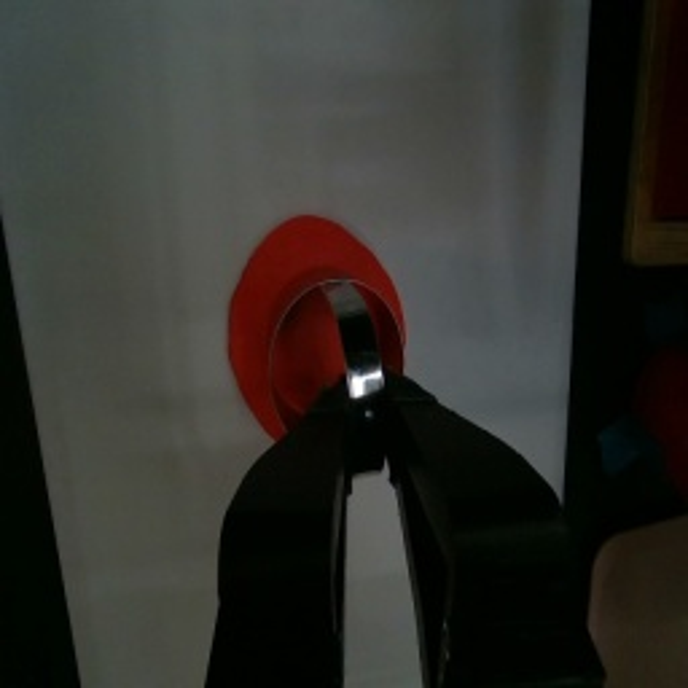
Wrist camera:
Question: How far away does the point at <186, 657> sit from the point where this was shot in mm? Roughly is fine. Say it as you would aloud.
Answer: Two hundred forty-five millimetres.

Question: Along the viewing direction, how far away is the point at <417, 256> in mm? Roughly is fine. Say it as you would aloud.
Answer: Two hundred twenty-nine millimetres.

Question: what is distance between the point at <434, 619> and the point at <87, 68>
(in mm) Roughly is fine. Say it as you would aloud.
Answer: Two hundred twenty-two millimetres.

Question: The point at <251, 81> vs the point at <434, 619>, which is nearer the lens?
Answer: The point at <434, 619>.

Question: How far off is the point at <186, 657> from the point at <436, 205> in mm? Roughly is fine. Say it as you would aloud.
Answer: Two hundred forty-one millimetres.

Question: In this picture, how far from the camera is the point at <436, 205> in mm? Roughly is fine. Say it as you would aloud.
Answer: Two hundred twenty-six millimetres.

